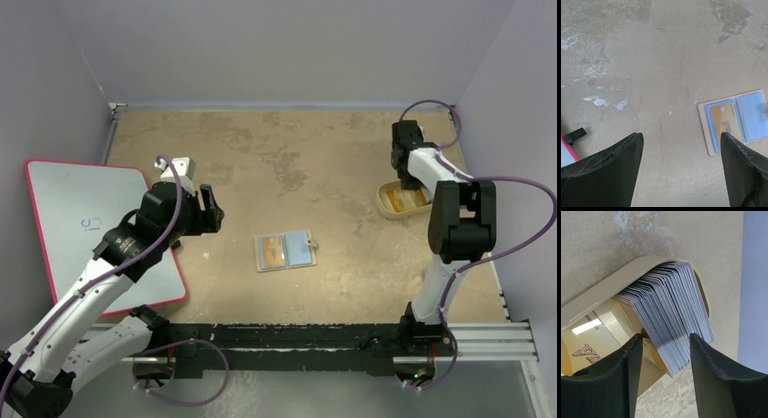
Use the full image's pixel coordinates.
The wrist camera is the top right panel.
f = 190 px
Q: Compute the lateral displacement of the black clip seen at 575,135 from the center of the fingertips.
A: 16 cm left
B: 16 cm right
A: A
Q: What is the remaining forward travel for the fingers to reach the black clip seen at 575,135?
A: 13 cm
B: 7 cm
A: B
